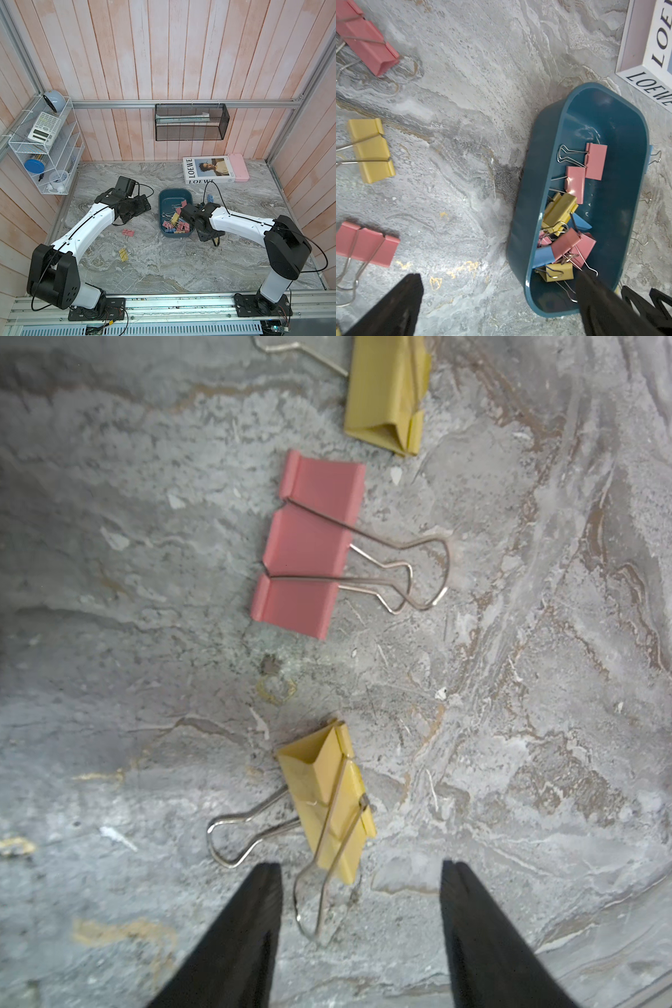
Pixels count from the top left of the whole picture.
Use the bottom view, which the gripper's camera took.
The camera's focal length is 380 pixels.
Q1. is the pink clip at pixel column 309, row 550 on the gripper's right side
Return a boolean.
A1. false

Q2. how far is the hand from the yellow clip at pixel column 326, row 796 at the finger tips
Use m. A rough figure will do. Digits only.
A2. 0.04

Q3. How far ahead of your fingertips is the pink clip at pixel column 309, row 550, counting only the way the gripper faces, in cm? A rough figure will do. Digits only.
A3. 6

